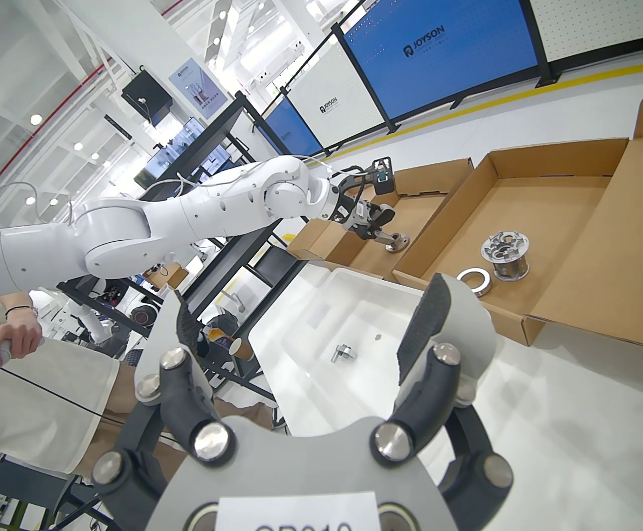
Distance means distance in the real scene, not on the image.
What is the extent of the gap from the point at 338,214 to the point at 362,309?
0.667 ft

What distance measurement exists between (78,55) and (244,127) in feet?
7.70

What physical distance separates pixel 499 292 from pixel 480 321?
0.34 metres

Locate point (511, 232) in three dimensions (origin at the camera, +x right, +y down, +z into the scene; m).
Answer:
(0.278, -0.043, 0.337)

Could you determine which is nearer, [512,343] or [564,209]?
[512,343]

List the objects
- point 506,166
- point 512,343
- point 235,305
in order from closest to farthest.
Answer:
point 512,343, point 506,166, point 235,305

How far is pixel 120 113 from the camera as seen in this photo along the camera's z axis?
3.65 metres

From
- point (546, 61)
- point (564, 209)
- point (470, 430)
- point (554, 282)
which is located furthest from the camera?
point (546, 61)

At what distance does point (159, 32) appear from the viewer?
8.197ft

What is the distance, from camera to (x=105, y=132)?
12.640 ft

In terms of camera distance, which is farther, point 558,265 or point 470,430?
point 558,265

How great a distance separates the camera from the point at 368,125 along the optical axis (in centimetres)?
267.8

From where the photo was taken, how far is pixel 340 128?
300.9cm

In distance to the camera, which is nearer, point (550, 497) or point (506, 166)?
point (550, 497)

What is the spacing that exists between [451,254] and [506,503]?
350mm

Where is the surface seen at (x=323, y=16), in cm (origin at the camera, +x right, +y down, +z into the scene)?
(6.7, -354.5, 323.5)

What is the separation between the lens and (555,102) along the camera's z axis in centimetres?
117.9

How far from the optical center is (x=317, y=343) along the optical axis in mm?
539

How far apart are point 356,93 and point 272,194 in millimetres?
2625

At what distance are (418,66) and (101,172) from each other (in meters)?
5.18

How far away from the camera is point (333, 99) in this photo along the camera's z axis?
2.70 metres

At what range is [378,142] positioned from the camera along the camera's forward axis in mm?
2582

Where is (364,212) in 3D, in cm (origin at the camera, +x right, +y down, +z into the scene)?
(9.3, -9.8, 49.0)
